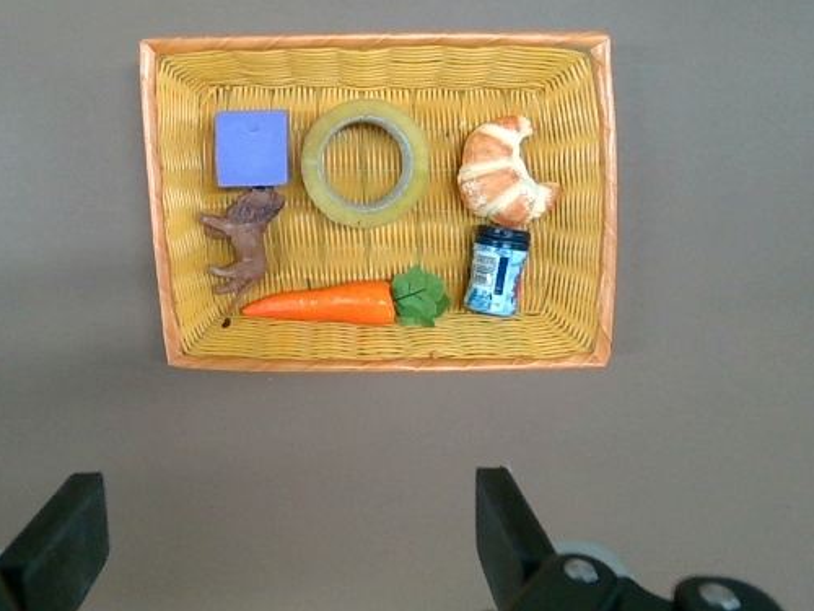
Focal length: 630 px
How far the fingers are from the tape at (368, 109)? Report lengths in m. 0.444
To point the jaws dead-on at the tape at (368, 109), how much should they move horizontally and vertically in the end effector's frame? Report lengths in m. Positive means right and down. 0.046, -0.138
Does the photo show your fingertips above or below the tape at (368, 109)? below
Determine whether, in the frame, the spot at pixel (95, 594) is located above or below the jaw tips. below
